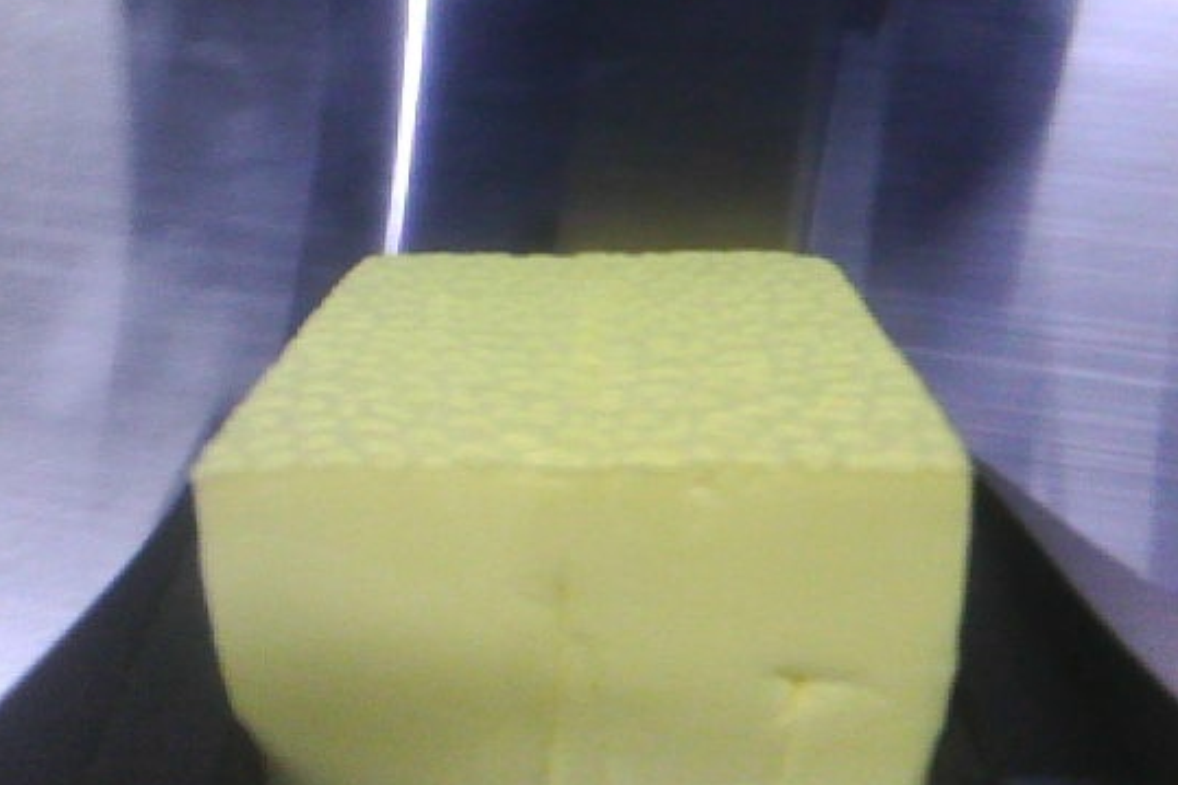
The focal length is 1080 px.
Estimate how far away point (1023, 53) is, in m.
0.197
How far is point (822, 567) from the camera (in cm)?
7.5
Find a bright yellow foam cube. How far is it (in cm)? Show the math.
Pixel: (584, 497)
Edges: (197, 528), (969, 528)
Span in the image = 969 - 197 = 772 px
Physical span ≈ 5.3 cm
Depth = focal length × physical span / span in the image = 1080 × 5.3 / 772 = 7.4 cm
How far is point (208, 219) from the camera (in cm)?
21.7
